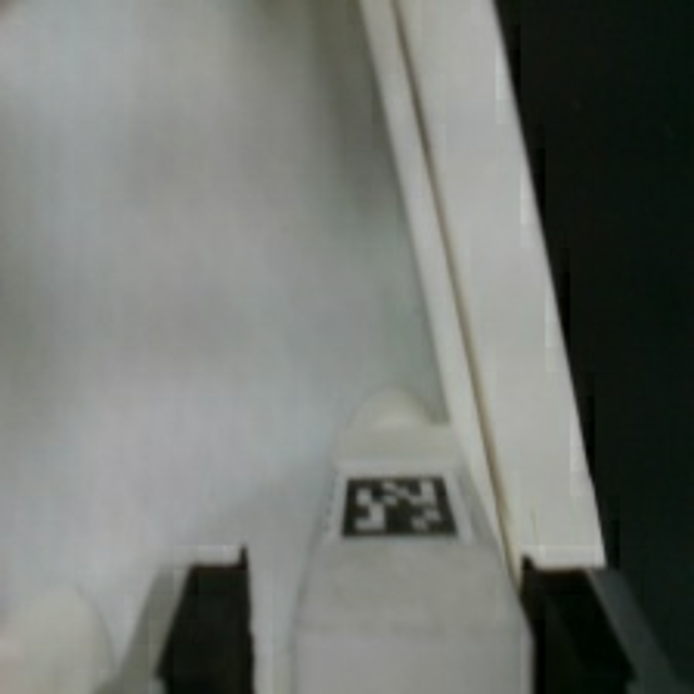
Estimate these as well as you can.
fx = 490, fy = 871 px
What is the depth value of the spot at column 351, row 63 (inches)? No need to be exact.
approximately 6 in
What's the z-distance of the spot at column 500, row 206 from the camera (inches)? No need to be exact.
approximately 5 in
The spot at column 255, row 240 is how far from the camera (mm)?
approximately 147 mm
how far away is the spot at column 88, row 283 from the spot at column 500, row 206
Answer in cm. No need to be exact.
approximately 12 cm
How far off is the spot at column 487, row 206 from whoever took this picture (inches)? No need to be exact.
approximately 5 in
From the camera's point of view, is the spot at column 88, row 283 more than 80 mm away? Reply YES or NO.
YES
